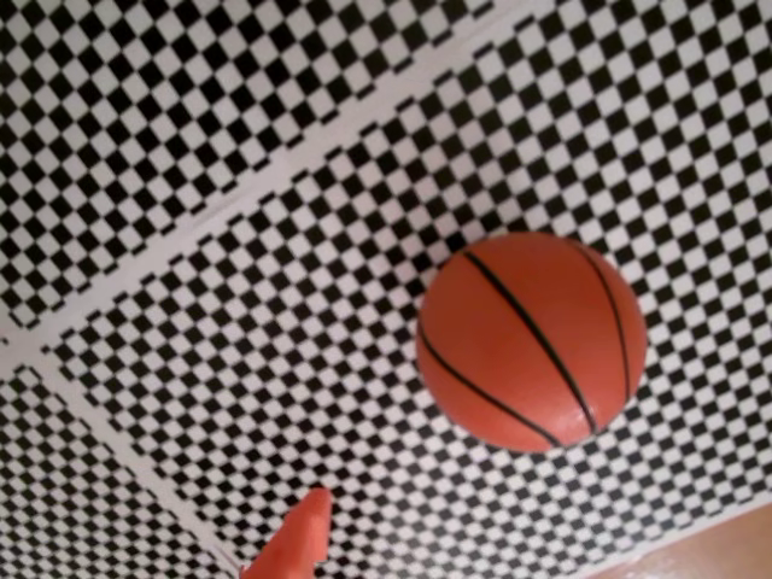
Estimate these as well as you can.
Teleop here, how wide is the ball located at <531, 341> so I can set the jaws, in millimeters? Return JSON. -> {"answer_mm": 57}
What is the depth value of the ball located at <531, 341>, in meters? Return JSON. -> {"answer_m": 0.098}
